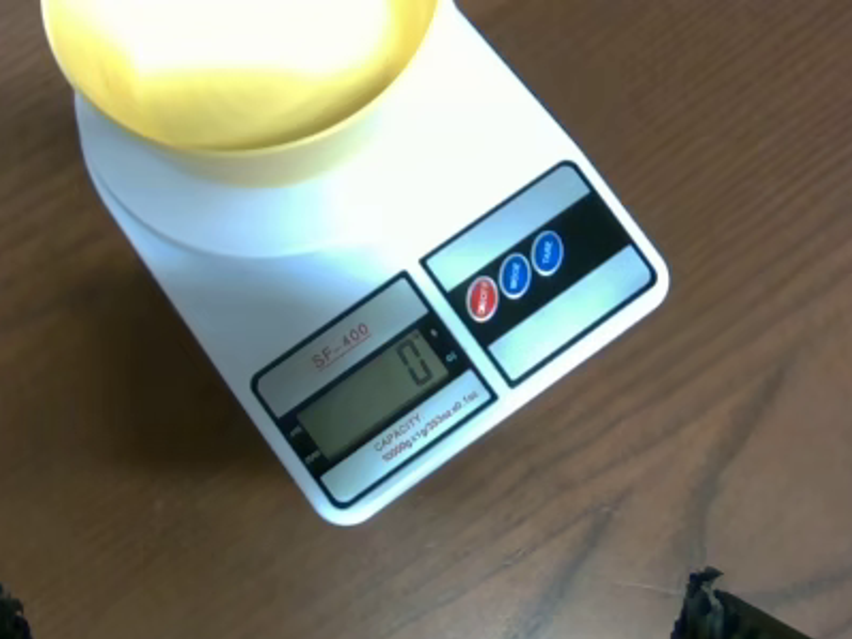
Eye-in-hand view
Question: What would you say the width of the display is (centimeters)?
Answer: 1.9

Question: What's the real length of the display, longest dimension (centimeters)?
Answer: 5.2

Question: Can you measure the white scale at pixel [398, 289] to the display at pixel [402, 375] (centimeters)?
Answer: 3.0

